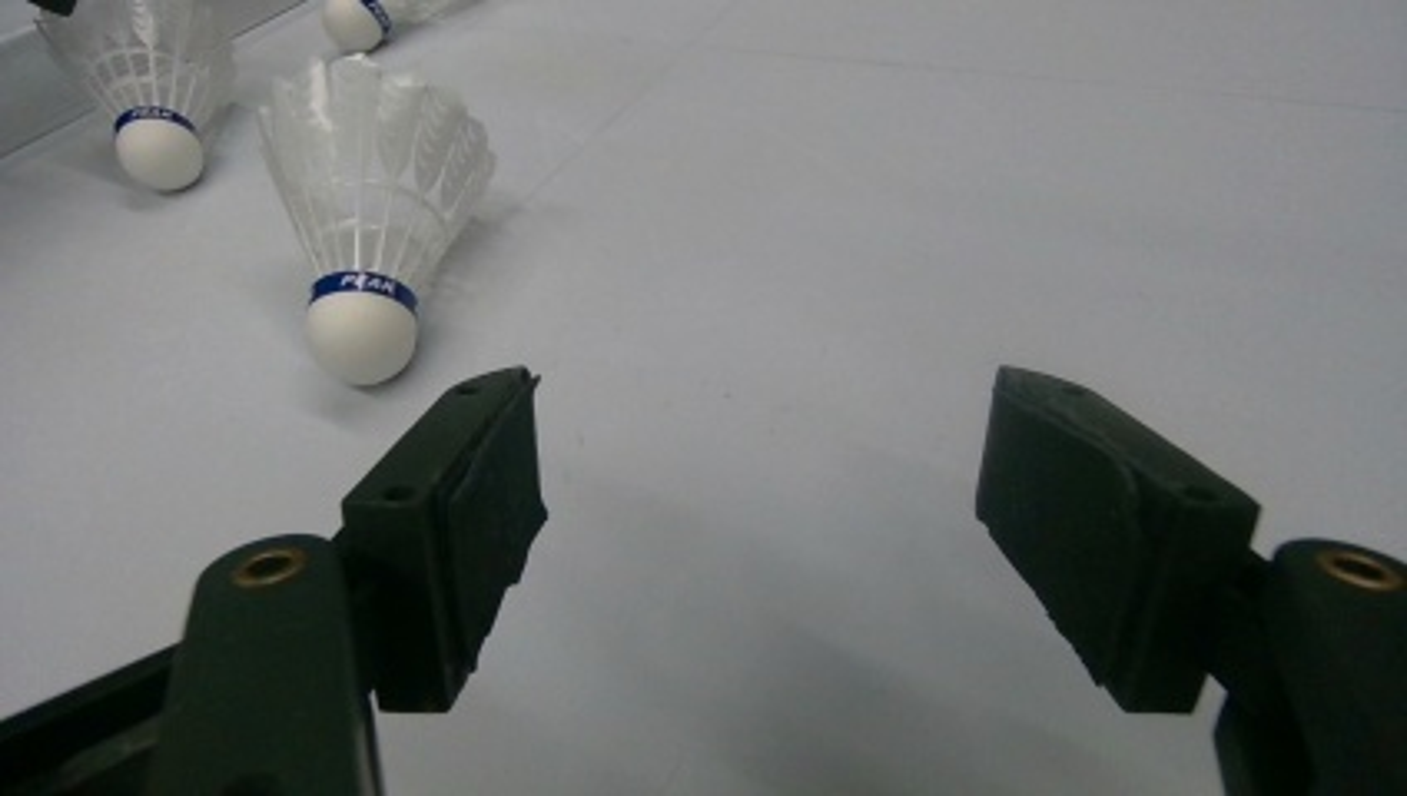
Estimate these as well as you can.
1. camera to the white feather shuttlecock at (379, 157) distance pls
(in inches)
It's about 7.2 in away.
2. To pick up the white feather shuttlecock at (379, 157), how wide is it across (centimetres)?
About 5.1 cm, judging by the image.
